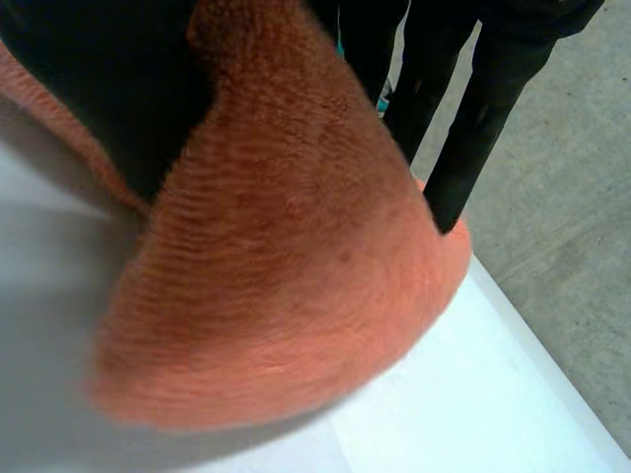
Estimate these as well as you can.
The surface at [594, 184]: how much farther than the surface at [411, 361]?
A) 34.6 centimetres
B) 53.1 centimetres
A
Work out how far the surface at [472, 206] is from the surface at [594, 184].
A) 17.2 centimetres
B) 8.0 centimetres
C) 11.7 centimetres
A
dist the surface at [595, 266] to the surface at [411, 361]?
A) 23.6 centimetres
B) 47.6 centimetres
B
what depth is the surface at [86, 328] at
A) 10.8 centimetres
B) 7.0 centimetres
A
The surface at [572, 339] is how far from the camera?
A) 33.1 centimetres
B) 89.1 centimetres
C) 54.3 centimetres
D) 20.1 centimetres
C
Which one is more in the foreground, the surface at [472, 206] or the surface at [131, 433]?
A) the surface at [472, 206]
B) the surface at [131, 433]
B
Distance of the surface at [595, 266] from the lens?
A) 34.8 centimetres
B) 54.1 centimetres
B
